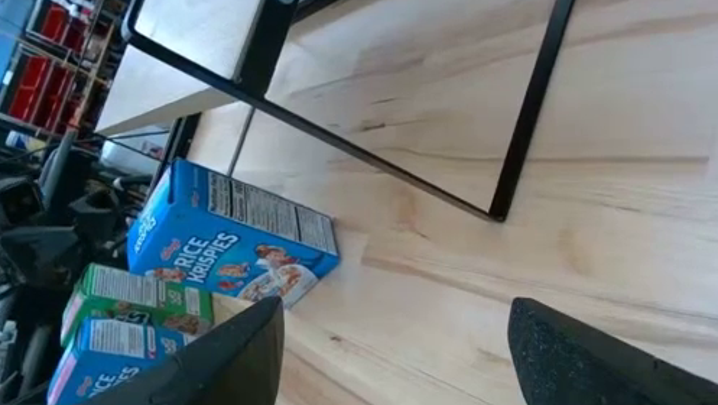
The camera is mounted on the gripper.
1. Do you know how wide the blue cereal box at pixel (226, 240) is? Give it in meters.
0.078 meters.
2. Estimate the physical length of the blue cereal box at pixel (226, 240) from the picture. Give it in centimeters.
12.4 centimeters.
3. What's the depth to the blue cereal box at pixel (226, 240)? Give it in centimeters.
29.1 centimeters.
